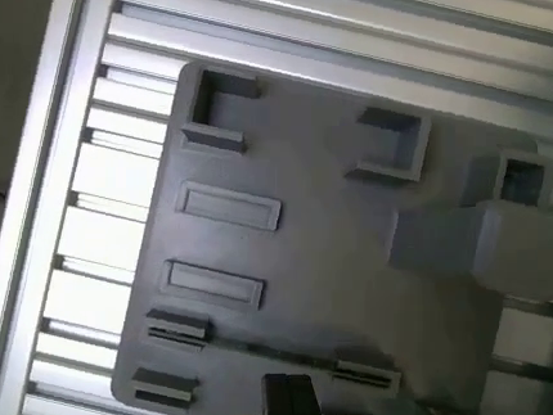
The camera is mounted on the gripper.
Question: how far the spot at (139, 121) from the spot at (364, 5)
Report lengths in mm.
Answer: 153

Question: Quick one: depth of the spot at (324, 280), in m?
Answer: 0.297

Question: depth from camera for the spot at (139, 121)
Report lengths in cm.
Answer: 30.6

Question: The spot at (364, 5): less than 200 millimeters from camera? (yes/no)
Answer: No.

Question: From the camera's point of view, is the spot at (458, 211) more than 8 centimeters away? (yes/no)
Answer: Yes.

